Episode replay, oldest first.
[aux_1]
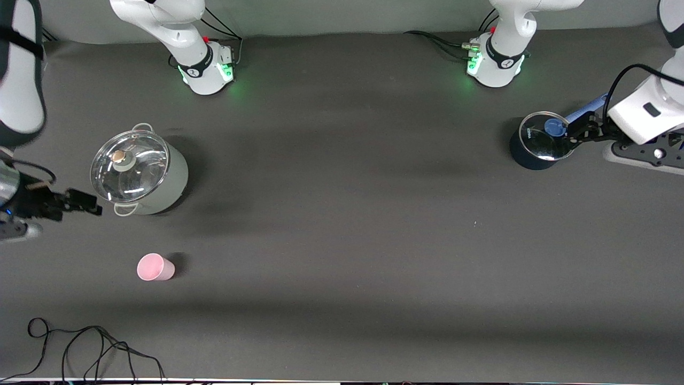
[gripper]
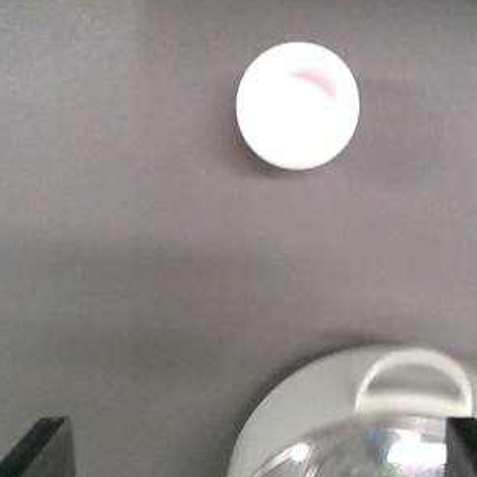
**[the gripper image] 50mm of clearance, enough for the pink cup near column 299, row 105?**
nope

